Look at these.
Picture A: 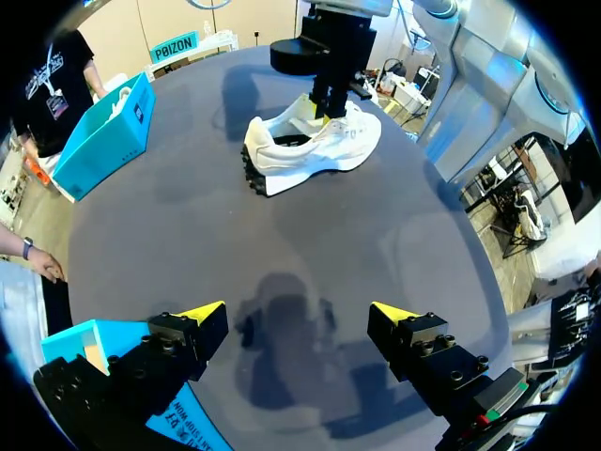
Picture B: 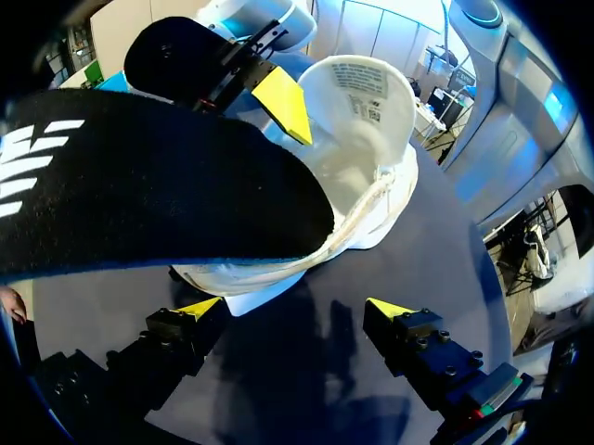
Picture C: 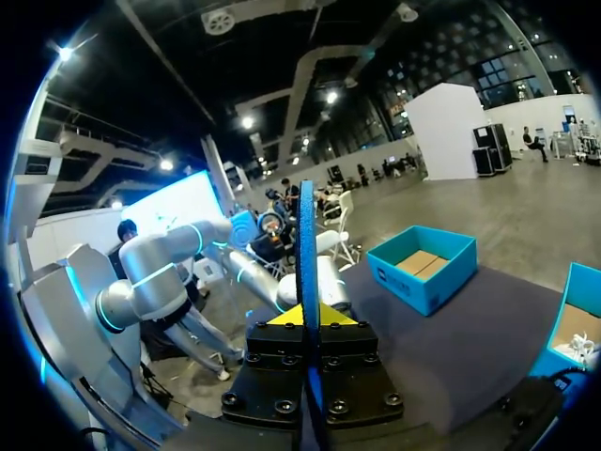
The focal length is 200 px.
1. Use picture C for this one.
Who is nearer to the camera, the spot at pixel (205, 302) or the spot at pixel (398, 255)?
The spot at pixel (398, 255), by the look of it.
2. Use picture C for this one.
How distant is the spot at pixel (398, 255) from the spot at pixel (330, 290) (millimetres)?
Somewhere around 475 mm.
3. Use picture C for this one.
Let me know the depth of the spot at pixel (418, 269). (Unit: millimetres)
Depth: 760 mm.
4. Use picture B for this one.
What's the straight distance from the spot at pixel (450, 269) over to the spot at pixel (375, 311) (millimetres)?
Around 191 mm.
